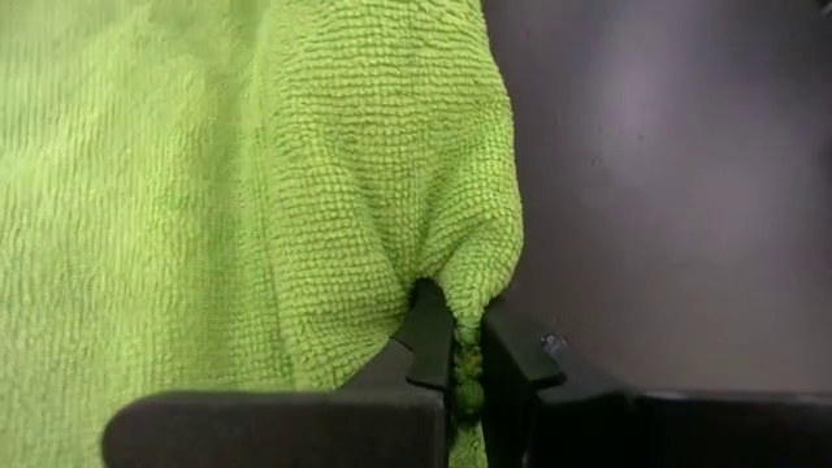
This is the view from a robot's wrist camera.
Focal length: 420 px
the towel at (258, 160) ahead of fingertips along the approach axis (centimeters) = 2
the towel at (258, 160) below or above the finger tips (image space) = above
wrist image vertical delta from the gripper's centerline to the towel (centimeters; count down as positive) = -4
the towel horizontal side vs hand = left
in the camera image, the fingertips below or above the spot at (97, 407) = above
